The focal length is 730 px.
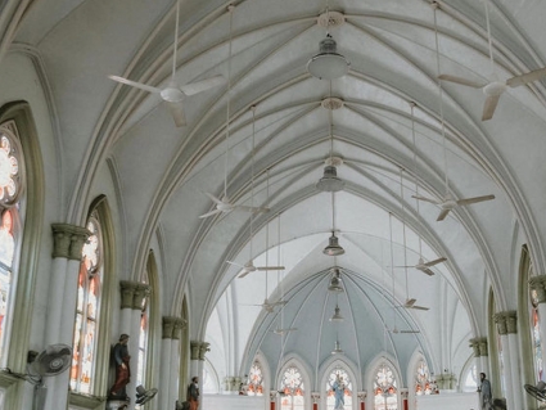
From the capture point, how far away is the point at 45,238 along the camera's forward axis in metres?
13.9

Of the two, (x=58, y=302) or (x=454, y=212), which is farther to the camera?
(x=454, y=212)

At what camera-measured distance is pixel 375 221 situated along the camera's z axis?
2828cm

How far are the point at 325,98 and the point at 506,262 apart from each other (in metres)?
7.29

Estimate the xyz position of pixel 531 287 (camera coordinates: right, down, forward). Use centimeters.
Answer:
(713, 227, 1960)

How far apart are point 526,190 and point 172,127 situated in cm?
889

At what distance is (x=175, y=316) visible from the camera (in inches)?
861

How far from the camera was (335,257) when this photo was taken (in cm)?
3397

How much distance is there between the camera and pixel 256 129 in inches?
815

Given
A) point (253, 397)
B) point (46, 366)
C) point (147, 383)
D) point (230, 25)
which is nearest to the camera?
point (46, 366)

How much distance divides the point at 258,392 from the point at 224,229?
16032 mm

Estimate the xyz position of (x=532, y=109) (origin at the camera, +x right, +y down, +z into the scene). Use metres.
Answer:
(5.73, -2.10, 15.85)

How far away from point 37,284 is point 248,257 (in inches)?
585

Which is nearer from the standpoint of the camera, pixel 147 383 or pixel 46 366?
pixel 46 366

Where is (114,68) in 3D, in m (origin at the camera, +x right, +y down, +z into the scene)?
(-3.08, -2.65, 14.52)

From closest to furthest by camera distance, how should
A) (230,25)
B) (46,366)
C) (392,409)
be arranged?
(46,366), (230,25), (392,409)

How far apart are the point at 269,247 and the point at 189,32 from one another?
13459mm

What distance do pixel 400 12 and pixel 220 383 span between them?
2698cm

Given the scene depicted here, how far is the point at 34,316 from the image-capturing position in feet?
43.6

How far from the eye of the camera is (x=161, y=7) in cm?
1425

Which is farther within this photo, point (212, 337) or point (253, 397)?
point (212, 337)

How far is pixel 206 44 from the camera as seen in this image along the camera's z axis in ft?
52.7

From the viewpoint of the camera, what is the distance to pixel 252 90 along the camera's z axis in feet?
62.2
